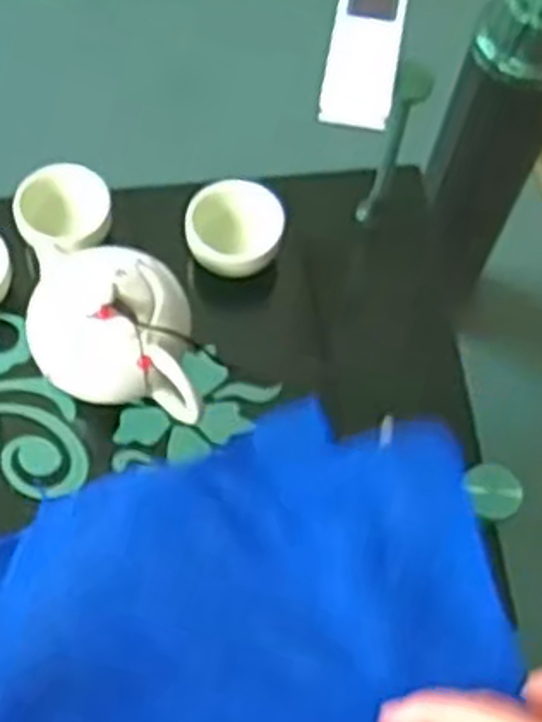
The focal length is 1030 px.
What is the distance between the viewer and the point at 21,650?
1.496 feet

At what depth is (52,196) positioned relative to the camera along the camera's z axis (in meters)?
0.631

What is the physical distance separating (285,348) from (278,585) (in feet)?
1.439

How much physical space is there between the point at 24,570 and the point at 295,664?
0.150 meters

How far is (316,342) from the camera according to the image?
2.890 feet

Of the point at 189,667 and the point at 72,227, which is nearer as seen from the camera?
the point at 189,667

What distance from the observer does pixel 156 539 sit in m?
0.485

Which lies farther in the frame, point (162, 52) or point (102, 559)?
point (162, 52)

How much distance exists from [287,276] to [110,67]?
223mm

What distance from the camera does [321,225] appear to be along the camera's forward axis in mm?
874

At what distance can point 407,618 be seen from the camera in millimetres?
440

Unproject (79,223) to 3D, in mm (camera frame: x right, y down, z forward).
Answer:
(-117, -83, 629)

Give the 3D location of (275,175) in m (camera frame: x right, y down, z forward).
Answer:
(0.002, -0.151, 0.869)

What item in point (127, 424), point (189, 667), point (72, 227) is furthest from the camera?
point (127, 424)

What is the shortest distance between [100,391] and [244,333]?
13.35 inches

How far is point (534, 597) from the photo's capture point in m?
1.191

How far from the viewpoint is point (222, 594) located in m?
0.464

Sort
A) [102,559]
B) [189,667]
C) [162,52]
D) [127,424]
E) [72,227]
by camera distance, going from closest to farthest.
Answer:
1. [189,667]
2. [102,559]
3. [72,227]
4. [127,424]
5. [162,52]

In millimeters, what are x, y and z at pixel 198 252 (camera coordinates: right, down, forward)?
(-45, -64, 631)

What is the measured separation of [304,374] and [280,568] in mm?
419

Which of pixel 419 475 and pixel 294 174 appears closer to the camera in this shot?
pixel 419 475

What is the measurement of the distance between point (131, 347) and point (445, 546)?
20.4 cm

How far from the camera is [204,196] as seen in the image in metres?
0.636
